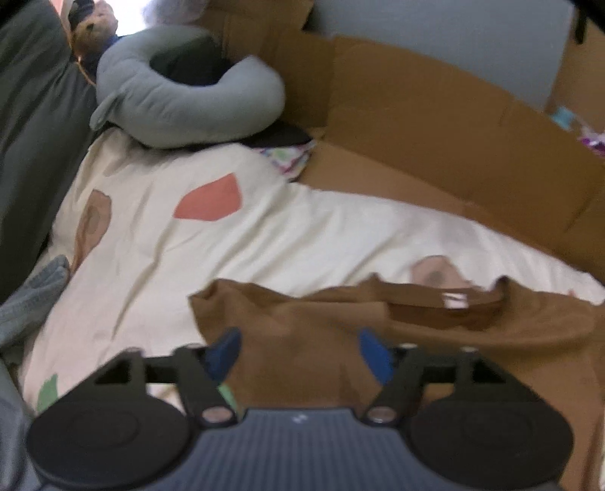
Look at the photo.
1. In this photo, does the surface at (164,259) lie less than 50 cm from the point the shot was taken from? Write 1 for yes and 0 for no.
1
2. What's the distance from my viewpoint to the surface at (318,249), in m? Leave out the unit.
0.313
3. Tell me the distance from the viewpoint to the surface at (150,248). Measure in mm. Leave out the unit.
271
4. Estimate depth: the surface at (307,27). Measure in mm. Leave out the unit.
346
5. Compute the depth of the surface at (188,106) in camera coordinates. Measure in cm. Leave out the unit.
27.2
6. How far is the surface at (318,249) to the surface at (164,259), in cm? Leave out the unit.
17.1
